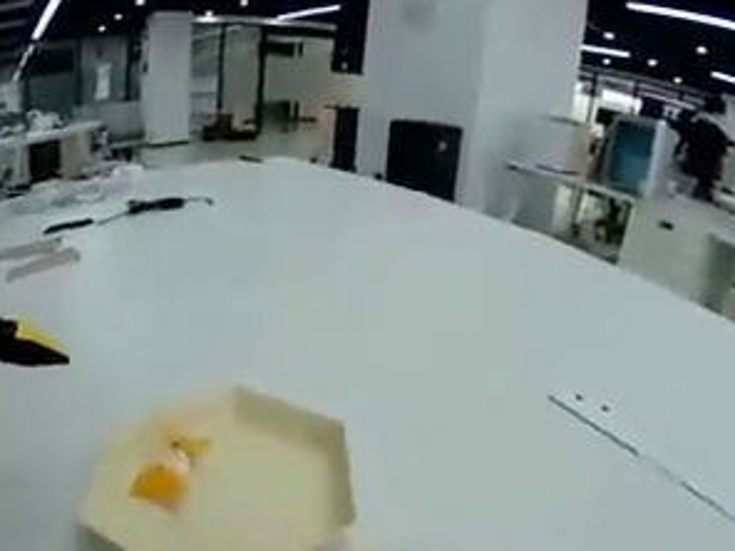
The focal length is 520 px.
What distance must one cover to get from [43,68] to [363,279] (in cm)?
681.2

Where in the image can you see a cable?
(127, 209)

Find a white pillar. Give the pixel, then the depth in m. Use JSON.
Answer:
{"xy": [463, 33], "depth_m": 2.831}

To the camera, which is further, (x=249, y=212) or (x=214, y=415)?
(x=249, y=212)

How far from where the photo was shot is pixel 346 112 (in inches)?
150.68

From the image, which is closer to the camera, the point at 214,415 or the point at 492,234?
the point at 214,415

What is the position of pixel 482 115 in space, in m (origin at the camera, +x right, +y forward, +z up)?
(0.649, 2.898, 0.955)

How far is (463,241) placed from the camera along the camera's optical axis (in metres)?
1.082

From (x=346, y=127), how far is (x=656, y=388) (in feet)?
11.562

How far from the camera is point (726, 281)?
2389 millimetres

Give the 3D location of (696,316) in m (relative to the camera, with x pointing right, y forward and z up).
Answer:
(0.630, 0.864, -0.045)

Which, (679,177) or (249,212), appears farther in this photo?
(679,177)

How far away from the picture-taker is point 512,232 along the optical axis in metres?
1.212

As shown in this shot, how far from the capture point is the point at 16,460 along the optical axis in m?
0.374

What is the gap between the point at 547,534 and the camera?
351 mm

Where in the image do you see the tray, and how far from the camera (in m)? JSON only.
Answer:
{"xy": [244, 502], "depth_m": 0.358}

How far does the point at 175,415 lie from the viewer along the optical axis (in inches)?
16.55

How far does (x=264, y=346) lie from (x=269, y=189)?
91.2 centimetres

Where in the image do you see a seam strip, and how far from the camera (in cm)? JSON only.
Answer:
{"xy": [661, 465], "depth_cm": 44.0}

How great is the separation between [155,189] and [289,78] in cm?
573.4

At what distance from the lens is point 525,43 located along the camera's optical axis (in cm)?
291.0
